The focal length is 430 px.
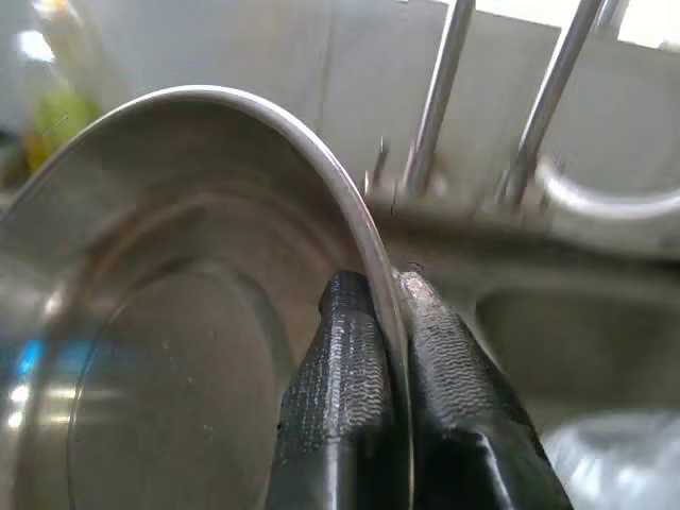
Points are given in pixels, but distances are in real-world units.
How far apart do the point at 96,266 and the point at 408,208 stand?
23.1 cm

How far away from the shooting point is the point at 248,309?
5.58 inches

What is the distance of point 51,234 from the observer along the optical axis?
168 millimetres

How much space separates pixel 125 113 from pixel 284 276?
76 mm

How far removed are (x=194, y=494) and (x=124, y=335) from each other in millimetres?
68

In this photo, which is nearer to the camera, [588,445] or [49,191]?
[49,191]

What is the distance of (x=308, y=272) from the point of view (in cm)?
12.9

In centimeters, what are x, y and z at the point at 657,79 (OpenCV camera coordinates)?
(30.1, -16.1, 41.0)

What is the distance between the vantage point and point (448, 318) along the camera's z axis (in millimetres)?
74

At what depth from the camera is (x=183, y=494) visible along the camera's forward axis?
0.135 meters

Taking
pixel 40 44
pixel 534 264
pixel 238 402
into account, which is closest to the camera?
pixel 238 402

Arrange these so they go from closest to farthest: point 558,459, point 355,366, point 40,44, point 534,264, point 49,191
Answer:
point 355,366 < point 49,191 < point 558,459 < point 40,44 < point 534,264

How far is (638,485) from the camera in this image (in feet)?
0.557

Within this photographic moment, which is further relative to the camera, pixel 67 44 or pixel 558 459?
pixel 67 44

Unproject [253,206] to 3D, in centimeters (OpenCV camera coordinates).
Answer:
(-2.9, -1.4, 14.4)

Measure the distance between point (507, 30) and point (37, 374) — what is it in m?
0.459

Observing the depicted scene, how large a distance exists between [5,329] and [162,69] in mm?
297

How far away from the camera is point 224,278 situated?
0.497 feet

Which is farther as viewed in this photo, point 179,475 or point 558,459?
point 558,459

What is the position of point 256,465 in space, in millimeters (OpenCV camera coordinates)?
(-25, 63, 124)

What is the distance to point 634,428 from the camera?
8.98 inches

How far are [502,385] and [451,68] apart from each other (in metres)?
0.280

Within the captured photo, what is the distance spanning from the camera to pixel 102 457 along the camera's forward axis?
156 mm
